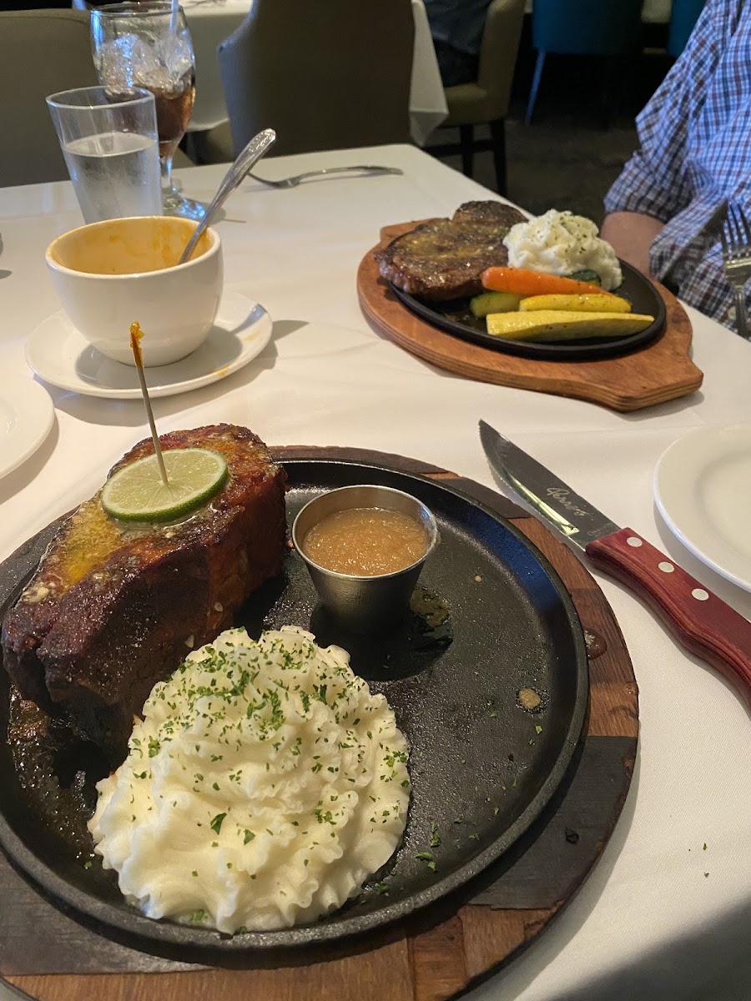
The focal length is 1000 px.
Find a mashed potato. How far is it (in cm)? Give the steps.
Position in the image: (254, 786)
Opposite edges: (125, 894), (369, 692)
Size in the image = sqrt((369 - 125)^2 + (894 - 692)^2) = 317 px
True size ≈ 12.7 cm
Distance from the camera = focal length * true size / size in the image = 1000 * 12.7 / 317 = 40.1 cm
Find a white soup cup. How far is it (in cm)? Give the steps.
Position in the image: (138, 285)
Opposite edges: (48, 264), (219, 304)
Size in the image = sqrt((219 - 48)^2 + (304 - 264)^2) = 176 px
True size ≈ 10.7 cm
Distance from the camera = focal length * true size / size in the image = 1000 * 10.7 / 176 = 60.8 cm
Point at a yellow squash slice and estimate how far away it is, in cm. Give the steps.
Position in the image: (564, 325)
Opposite edges: (487, 325), (654, 319)
Size in the image = sqrt((654 - 487)^2 + (325 - 319)^2) = 167 px
True size ≈ 11.0 cm
Distance from the camera = focal length * true size / size in the image = 1000 * 11.0 / 167 = 65.9 cm
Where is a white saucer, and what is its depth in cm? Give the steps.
Position in the image: (162, 380)
Opposite edges: (34, 369), (269, 339)
Size in the image = sqrt((269 - 34)^2 + (369 - 339)^2) = 237 px
True size ≈ 15.3 cm
Distance from the camera = focal length * true size / size in the image = 1000 * 15.3 / 237 = 64.6 cm
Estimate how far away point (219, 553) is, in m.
0.473
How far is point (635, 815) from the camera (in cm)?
41.6
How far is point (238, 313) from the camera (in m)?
0.698
